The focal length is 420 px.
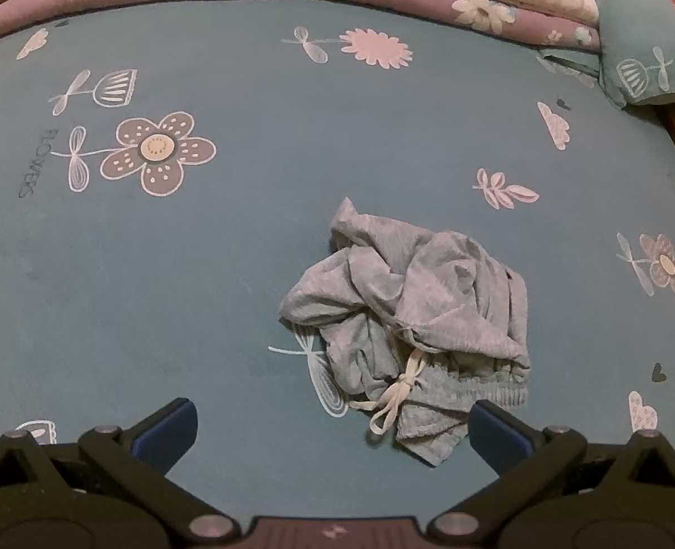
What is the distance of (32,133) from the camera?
1.759 feet

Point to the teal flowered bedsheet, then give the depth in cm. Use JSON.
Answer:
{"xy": [171, 291], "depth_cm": 46.2}

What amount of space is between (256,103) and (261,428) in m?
0.486

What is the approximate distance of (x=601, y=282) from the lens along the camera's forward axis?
57.0 cm

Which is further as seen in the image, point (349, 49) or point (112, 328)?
point (349, 49)

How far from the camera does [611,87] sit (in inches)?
32.78

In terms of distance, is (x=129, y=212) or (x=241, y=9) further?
(x=241, y=9)

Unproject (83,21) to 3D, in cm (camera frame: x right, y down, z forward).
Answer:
(-58.2, -60.0, 69.4)

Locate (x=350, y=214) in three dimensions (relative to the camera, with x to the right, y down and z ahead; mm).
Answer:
(15, -68, 469)

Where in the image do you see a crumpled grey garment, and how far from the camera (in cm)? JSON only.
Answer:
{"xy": [417, 319], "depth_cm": 38.1}

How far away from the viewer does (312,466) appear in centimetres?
40.2

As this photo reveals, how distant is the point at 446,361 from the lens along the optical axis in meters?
0.388

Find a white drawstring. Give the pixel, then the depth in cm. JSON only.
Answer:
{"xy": [395, 397], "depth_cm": 39.2}

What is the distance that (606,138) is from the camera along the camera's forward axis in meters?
0.766

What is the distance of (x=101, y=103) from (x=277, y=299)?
18.56 inches

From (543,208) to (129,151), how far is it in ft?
2.137

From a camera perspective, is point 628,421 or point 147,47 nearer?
point 628,421

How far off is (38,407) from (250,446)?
261 millimetres

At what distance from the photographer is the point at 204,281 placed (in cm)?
47.5

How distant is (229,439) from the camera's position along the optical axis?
15.79 inches
